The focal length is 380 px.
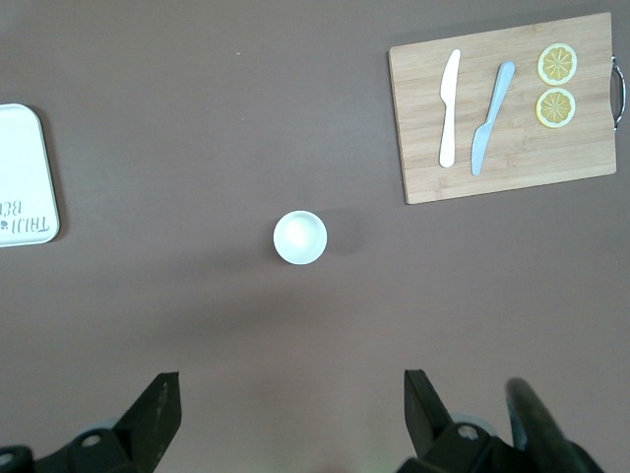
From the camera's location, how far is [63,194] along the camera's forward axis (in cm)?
61.4

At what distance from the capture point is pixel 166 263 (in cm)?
62.7

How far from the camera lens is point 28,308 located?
2.099 ft

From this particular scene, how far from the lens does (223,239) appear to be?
0.621 meters

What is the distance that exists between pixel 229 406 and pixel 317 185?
408mm

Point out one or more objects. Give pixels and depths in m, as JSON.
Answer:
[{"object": "tray", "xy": [24, 177], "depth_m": 0.606}]

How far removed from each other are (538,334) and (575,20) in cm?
49.1

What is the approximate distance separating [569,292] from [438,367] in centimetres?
24.9

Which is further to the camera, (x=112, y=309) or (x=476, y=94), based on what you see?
(x=112, y=309)

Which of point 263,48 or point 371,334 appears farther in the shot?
point 371,334

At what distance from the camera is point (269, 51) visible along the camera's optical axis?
1.908 feet

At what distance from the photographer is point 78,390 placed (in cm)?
65.8

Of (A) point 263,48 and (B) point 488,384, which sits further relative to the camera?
(B) point 488,384

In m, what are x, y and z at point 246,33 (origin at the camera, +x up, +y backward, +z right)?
(0.312, -0.578, -0.108)

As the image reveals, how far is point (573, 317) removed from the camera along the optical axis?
0.631 meters

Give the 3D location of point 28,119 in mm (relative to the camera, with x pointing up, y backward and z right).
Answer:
(186, -592, -454)

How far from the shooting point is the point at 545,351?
25.17 inches

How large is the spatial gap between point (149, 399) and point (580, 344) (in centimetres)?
72.6
